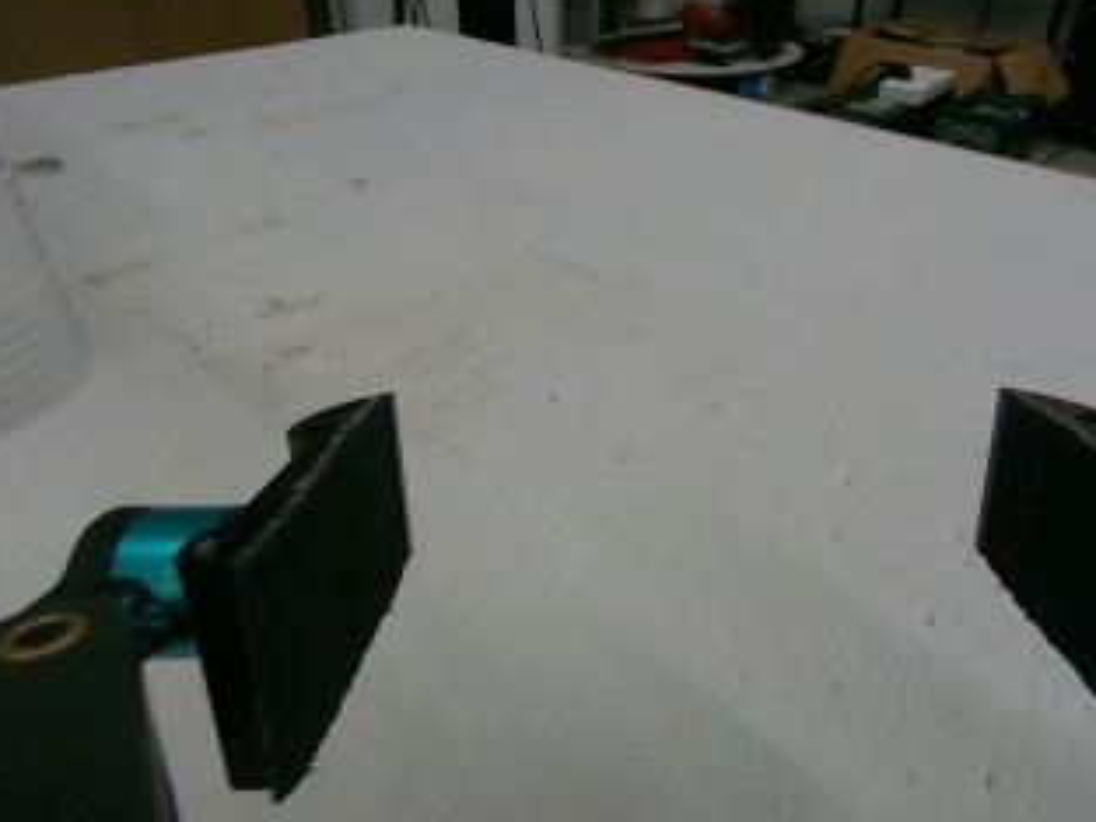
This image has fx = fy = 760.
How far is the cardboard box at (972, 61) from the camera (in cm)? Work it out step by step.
True span ≈ 61.7 cm
Edges: (843, 53), (1060, 67)
Span in the image = √((1060 - 843)² + (67 - 53)²) = 217 px
Depth = focal length · true span / span in the image = 760 · 61.7 / 217 = 216.1 cm
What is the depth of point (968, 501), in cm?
18.4
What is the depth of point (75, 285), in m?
0.265
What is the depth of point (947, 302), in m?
0.265
